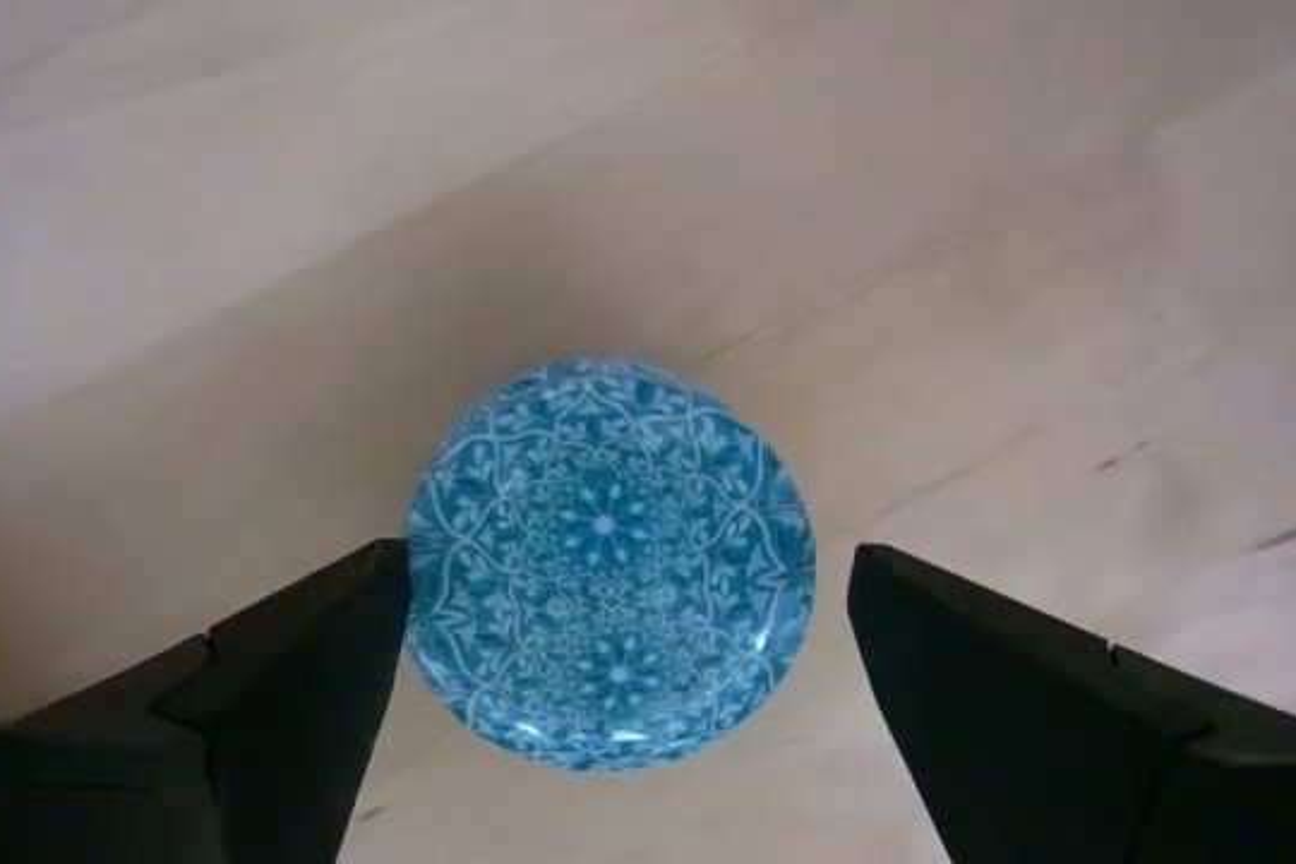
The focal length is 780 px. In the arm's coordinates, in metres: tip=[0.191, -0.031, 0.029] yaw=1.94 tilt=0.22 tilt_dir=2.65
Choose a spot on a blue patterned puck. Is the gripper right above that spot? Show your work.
Blue patterned puck: pixel (606, 565)
Where the gripper would land: (619, 564)
Offset right in the image ≈ -0.002 m
Offset up in the image ≈ 0.000 m
Image right, in the arm's axes = (cos(yaw), sin(yaw)) = (cos(1.94), sin(1.94)) = (-0.361, 0.933)
Image up, in the arm's axes = (-sin(yaw), cos(yaw)) = (-0.933, -0.361)
Move = offset right · image right + offset up · image up = -0.002 · (-0.361, 0.933) + 0.000 · (-0.933, -0.361) = (0.001, -0.002) m
New position = tip + move = (0.191, -0.031) + (0.001, -0.002) = (0.192, -0.033) m
Distance to move = √(0.001² + (-0.002)²) = 0.002 m
Lined up (within 0.02 m)? 0.002 < 0.02, so yes
